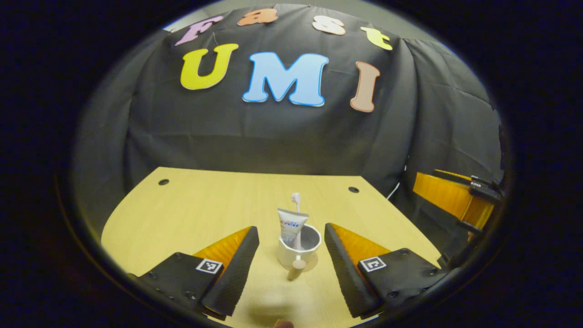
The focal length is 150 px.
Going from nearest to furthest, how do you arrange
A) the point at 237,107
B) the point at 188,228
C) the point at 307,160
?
the point at 188,228 → the point at 237,107 → the point at 307,160

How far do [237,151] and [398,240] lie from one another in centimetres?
85.9

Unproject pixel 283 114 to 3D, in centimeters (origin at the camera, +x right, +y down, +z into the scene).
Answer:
(-3.7, -27.6, 62.0)

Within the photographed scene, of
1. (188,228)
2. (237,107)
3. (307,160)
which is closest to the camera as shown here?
(188,228)

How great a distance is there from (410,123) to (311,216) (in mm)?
821

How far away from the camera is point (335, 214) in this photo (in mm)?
504

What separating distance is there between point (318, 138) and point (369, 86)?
42.6 centimetres

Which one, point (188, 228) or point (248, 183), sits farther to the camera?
point (248, 183)

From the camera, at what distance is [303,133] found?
67.5 cm

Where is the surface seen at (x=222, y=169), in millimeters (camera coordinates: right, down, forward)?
(-365, 6, 715)

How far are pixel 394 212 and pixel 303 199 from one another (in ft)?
1.576

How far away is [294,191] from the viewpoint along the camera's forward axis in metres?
0.624

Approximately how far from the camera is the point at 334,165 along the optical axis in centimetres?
78.0

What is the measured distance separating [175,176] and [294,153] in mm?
628

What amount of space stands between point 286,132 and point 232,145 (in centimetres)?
26.8

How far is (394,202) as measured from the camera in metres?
0.820

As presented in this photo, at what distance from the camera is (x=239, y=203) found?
1.613 feet

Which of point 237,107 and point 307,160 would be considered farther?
point 307,160

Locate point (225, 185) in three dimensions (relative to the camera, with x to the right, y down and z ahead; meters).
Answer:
(-0.284, 0.084, 0.584)

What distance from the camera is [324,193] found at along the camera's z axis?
63.4cm

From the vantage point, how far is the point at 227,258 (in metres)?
0.075

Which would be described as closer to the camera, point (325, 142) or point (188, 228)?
point (188, 228)

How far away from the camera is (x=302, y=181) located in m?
0.706
